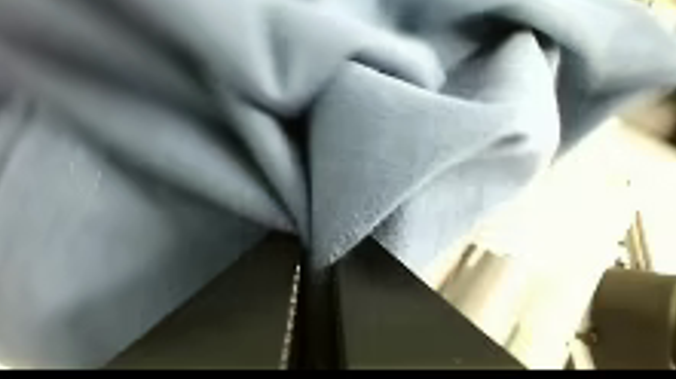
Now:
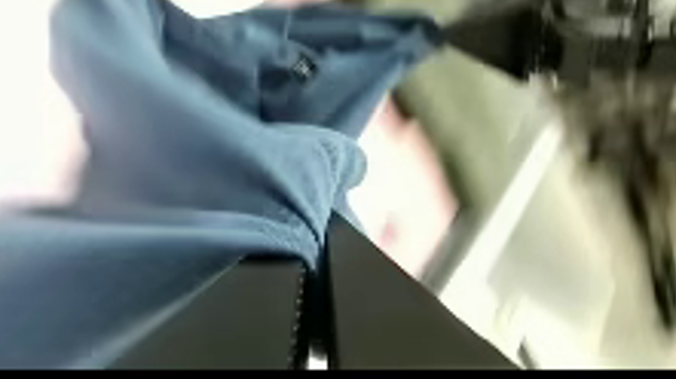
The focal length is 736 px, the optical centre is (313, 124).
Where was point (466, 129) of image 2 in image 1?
out of view
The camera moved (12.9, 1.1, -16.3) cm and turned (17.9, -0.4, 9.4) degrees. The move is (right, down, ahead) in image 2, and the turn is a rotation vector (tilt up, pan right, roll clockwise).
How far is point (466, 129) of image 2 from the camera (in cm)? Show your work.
Match in image 1: out of view, so can't triangulate
Depth ≈ 85.9 cm
